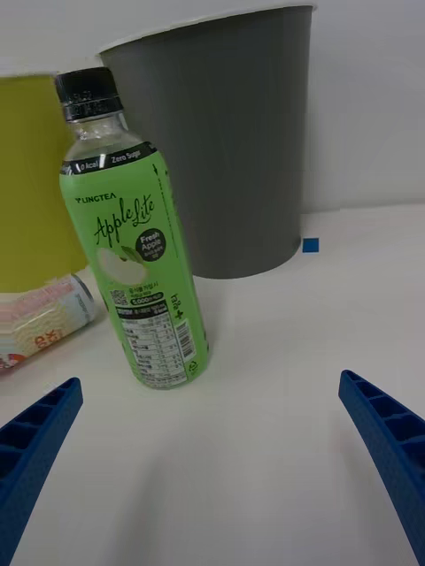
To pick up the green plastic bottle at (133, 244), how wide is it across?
I'd put it at 5.8 centimetres.
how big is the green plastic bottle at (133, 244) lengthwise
Around 20.2 centimetres, longest side.
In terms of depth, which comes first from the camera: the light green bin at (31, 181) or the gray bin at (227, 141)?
the gray bin
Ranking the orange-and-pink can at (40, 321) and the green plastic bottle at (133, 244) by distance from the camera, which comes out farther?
My answer is the orange-and-pink can.
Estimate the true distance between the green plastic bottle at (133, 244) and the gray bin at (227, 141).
Estimated: 15.1 centimetres.
